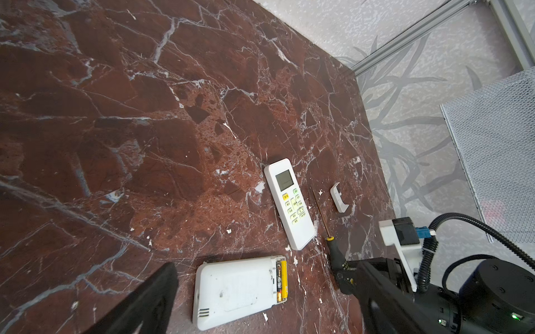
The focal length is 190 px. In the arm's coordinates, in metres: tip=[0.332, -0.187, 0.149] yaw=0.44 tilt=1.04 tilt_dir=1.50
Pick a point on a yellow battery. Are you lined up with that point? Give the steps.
Yellow battery: pixel (283, 262)
Going straight down, the gripper lands at: (178, 262)
Gap right in the picture ≈ 0.138 m
Gap up in the picture ≈ -0.007 m
Picture right, in the arm's axes = (cos(yaw), sin(yaw)) = (cos(0.44), sin(0.44)) = (0.905, 0.426)
Picture up, in the arm's axes = (-sin(yaw), cos(yaw)) = (-0.426, 0.905)
Move = gap right * picture right + gap up * picture up = 0.138 * (0.905, 0.426) + (-0.007) * (-0.426, 0.905) = (0.128, 0.052) m
Target = tip + move = (0.332, -0.187) + (0.128, 0.052) = (0.460, -0.135) m
Length of the move = sqrt(0.128^2 + 0.052^2) = 0.138 m
Lined up (within 0.02 m)? 0.138 >= 0.02, so no
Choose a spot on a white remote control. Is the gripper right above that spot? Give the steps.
White remote control: pixel (285, 189)
Going straight down, the gripper lands at: (178, 262)
Gap right in the picture ≈ 0.140 m
Gap up in the picture ≈ 0.091 m
Picture right, in the arm's axes = (cos(yaw), sin(yaw)) = (cos(0.44), sin(0.44)) = (0.905, 0.426)
Picture up, in the arm's axes = (-sin(yaw), cos(yaw)) = (-0.426, 0.905)
Move = gap right * picture right + gap up * picture up = 0.140 * (0.905, 0.426) + 0.091 * (-0.426, 0.905) = (0.088, 0.142) m
Target = tip + move = (0.332, -0.187) + (0.088, 0.142) = (0.420, -0.045) m
Length of the move = sqrt(0.088^2 + 0.142^2) = 0.167 m
Lined up (within 0.02 m)? 0.167 >= 0.02, so no
